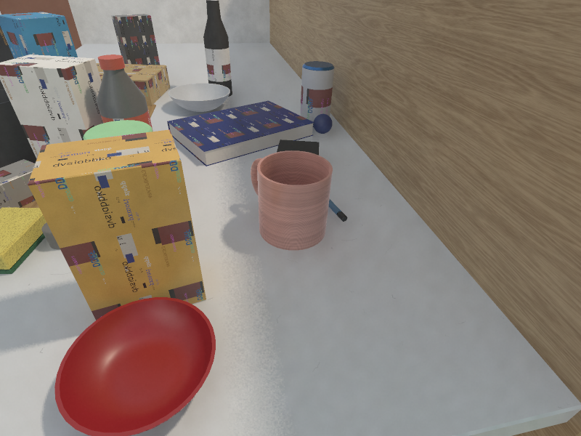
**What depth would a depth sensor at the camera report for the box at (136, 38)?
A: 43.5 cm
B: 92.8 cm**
B

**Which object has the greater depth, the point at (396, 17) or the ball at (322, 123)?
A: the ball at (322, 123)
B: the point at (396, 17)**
A

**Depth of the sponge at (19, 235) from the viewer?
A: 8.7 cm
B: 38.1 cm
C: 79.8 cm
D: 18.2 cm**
B

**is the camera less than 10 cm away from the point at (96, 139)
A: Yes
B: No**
B

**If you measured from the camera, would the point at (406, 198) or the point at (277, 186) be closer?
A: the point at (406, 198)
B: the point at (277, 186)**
B

